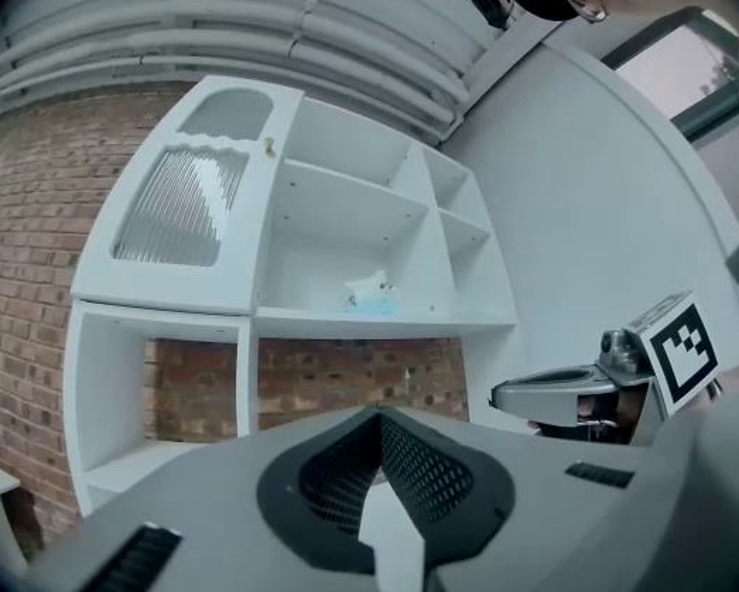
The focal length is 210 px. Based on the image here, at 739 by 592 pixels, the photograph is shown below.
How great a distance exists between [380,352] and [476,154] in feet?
4.267

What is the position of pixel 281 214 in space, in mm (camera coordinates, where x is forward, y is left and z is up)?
(529, 233, 217)

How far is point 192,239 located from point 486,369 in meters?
0.841

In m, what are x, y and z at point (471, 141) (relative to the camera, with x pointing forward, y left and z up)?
(1.126, -0.647, 1.010)

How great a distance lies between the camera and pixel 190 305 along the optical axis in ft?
0.776

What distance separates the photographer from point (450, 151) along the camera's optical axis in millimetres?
1294

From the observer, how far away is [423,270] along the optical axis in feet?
1.817

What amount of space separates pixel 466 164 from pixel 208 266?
147.2 cm

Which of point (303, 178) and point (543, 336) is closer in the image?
point (303, 178)

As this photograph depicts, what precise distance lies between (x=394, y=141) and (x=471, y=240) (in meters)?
0.435

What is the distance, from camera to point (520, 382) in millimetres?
167

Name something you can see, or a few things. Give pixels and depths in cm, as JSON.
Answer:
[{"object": "tissue pack", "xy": [375, 294], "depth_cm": 41.6}]

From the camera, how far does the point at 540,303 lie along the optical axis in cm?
76.6

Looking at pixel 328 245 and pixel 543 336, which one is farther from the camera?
pixel 543 336

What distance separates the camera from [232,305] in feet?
0.850

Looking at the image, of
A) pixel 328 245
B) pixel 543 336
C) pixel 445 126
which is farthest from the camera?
pixel 445 126

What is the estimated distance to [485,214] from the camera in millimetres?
689

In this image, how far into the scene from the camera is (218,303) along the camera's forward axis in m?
0.252
